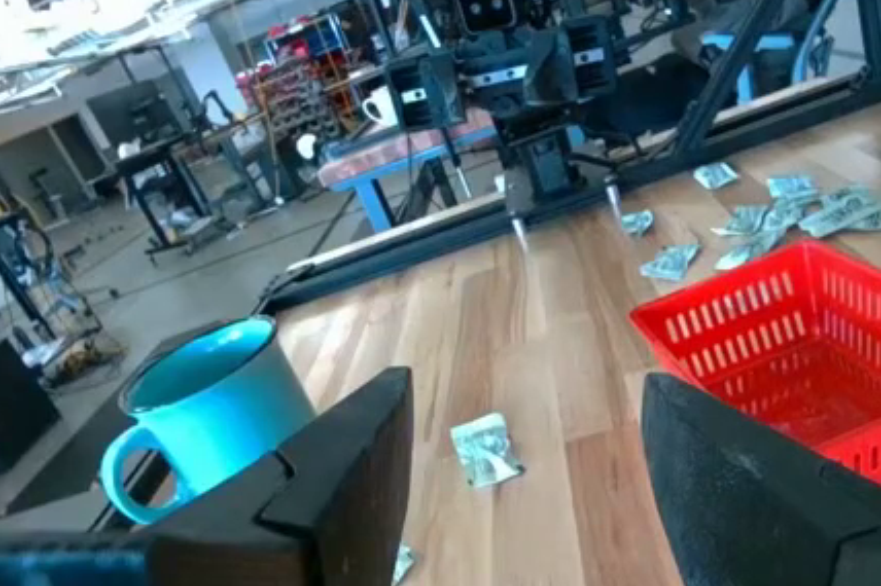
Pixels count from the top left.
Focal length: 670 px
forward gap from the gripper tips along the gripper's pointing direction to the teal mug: 26.5 centimetres.
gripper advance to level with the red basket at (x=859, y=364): 21.4 centimetres.
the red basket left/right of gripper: Right.
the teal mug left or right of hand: Left.
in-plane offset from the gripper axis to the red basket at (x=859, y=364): 18.7 centimetres to the right, 9.8 centimetres down.
